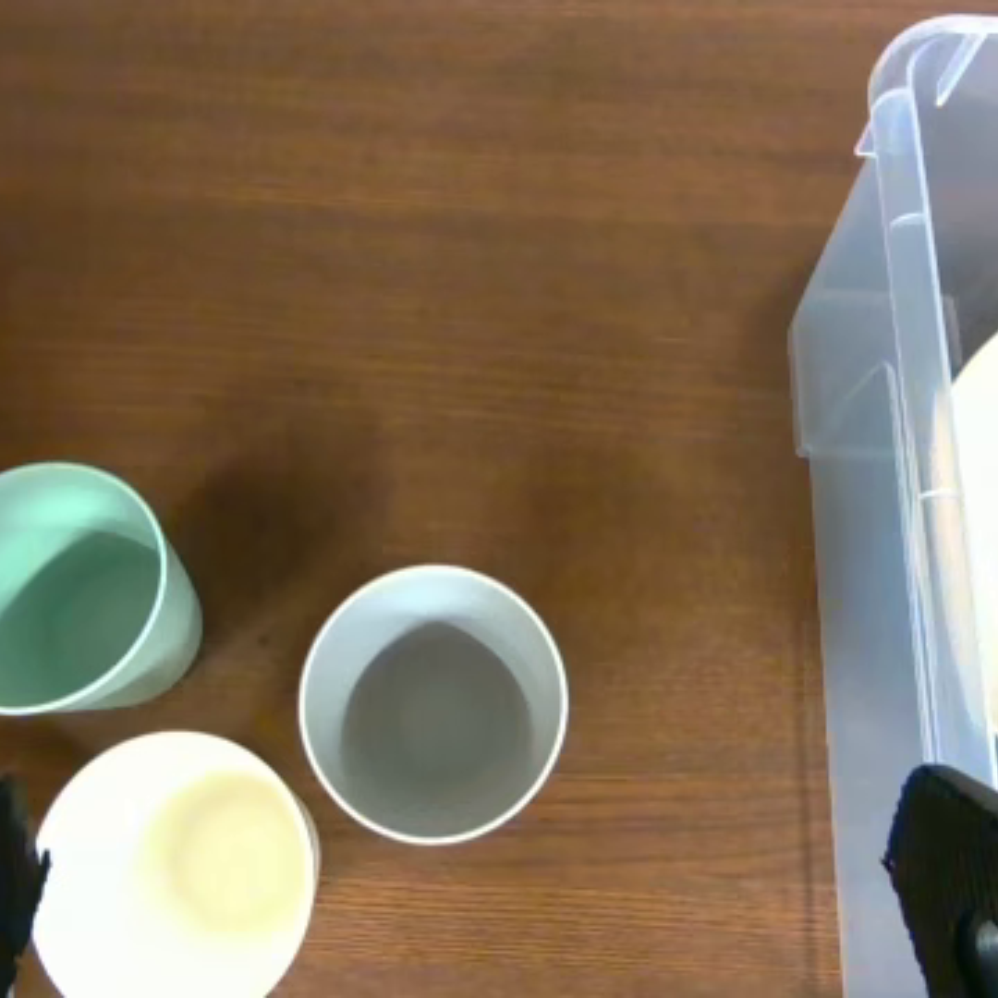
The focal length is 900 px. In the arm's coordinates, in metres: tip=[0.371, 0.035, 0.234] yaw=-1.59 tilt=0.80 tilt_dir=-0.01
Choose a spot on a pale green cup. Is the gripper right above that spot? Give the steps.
Pale green cup: at (48, 591)
Spot straight below the gripper: (468, 821)
Gap right in the image ≈ -0.158 m
Gap up in the image ≈ 0.078 m
Image right, in the arm's axes = (cos(yaw), sin(yaw)) = (cos(-1.59), sin(-1.59)) = (-0.019, -1.000)
Image up, in the arm's axes = (-sin(yaw), cos(yaw)) = (1.000, -0.019)
Move = gap right × image right + gap up × image up = -0.158 × (-0.019, -1.000) + 0.078 × (1.000, -0.019) = (0.081, 0.157) m
New position = tip + move = (0.371, 0.035) + (0.081, 0.157) = (0.452, 0.192) m
Distance to move = √(0.081² + 0.157²) = 0.177 m
Lined up (within 0.02 m)? 0.177 ≥ 0.02, so no
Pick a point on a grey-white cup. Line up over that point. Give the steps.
Grey-white cup: at (431, 688)
Spot straight below the gripper: (468, 821)
Gap right in the image ≈ -0.015 m
Gap up in the image ≈ 0.047 m
Image right, in the arm's axes = (cos(yaw), sin(yaw)) = (cos(-1.59), sin(-1.59)) = (-0.019, -1.000)
Image up, in the arm's axes = (-sin(yaw), cos(yaw)) = (1.000, -0.019)
Move = gap right × image right + gap up × image up = -0.015 × (-0.019, -1.000) + 0.047 × (1.000, -0.019) = (0.047, 0.014) m
New position = tip + move = (0.371, 0.035) + (0.047, 0.014) = (0.418, 0.049) m
Distance to move = √(0.047² + 0.014²) = 0.049 m
Lined up before the move (within 0.02 m)? 0.049 ≥ 0.02, so no
